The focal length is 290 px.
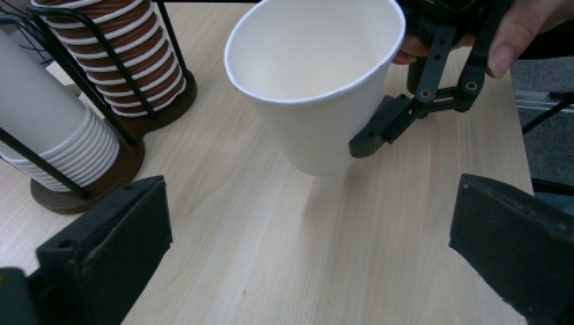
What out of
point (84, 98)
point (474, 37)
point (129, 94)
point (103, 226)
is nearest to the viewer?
point (103, 226)

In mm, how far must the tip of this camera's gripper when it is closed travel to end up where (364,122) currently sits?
56

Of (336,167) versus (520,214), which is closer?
(520,214)

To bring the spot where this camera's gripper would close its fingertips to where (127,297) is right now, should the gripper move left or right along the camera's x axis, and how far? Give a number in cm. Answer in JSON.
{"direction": "left", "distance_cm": 4.7}

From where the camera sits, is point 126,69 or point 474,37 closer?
point 474,37

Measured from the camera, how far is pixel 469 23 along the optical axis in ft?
0.541

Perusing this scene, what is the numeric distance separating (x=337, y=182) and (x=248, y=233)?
0.085 metres

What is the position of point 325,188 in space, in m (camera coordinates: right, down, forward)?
(0.032, 0.022, 0.247)

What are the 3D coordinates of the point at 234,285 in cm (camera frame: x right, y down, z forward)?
(-3.7, 8.7, 20.9)

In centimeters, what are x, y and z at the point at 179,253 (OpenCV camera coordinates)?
(-8.4, 7.1, 22.8)

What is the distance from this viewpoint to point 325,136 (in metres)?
0.145

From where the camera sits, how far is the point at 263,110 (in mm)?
130

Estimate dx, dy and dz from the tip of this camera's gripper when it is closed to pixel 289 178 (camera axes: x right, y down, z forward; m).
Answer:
(-0.008, 0.006, 0.145)

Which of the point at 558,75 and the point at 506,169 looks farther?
the point at 558,75

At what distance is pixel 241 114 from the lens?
0.314 meters

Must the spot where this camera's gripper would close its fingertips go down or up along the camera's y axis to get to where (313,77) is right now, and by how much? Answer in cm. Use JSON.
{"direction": "up", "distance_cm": 5.8}

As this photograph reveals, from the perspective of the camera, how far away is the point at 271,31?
154mm

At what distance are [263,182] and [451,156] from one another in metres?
0.163

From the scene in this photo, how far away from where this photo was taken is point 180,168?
28.0 centimetres

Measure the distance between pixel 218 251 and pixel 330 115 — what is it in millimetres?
150

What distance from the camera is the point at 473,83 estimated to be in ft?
0.496

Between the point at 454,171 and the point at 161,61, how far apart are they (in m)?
0.286

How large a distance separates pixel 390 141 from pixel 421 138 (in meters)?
0.121

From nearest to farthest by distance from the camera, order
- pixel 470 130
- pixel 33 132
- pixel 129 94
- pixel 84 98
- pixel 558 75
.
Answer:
pixel 33 132 → pixel 470 130 → pixel 129 94 → pixel 84 98 → pixel 558 75

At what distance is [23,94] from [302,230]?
8.73 inches

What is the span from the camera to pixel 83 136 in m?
0.244

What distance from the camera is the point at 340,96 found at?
11.5 cm
